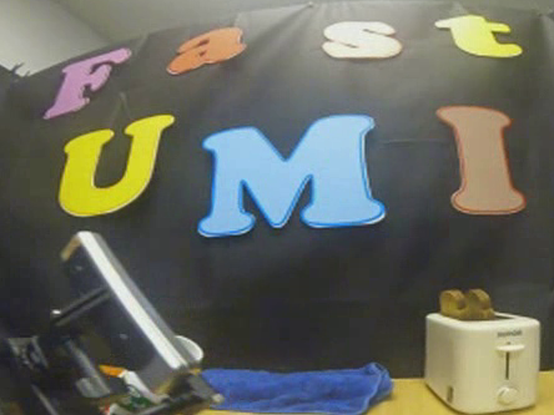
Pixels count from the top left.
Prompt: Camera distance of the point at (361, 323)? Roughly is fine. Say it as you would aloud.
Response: sixty-eight centimetres

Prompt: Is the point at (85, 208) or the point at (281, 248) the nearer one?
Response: the point at (281, 248)

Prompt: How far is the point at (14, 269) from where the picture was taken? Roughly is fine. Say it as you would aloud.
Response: eighty-seven centimetres

